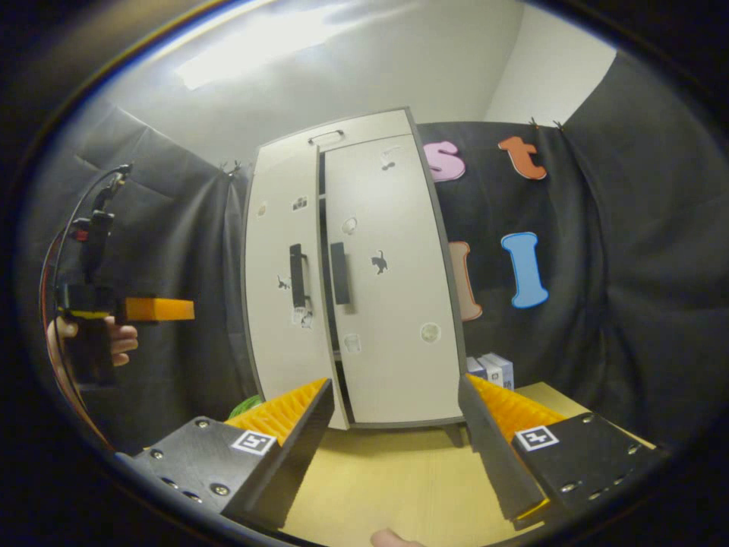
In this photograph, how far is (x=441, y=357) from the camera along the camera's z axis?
453 mm

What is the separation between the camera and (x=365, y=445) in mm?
501

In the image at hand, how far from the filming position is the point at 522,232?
784 mm

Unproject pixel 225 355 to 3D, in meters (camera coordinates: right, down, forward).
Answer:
(-0.612, 0.392, 0.877)

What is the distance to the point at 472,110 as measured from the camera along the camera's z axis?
5.716 feet

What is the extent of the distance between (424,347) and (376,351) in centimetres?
10.3

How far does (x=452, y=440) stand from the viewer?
0.429 meters

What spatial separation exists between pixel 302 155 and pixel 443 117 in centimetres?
207.5

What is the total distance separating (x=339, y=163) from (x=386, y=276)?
0.373 m

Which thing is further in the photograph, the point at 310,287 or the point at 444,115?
the point at 444,115

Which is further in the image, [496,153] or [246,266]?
[496,153]

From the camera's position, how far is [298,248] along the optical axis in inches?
21.16

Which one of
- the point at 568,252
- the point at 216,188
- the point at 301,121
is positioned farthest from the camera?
the point at 301,121

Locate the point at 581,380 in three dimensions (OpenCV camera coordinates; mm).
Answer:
(946, 544, 654)

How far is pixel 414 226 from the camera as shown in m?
0.511

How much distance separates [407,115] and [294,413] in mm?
802

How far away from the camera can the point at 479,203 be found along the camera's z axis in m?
0.821
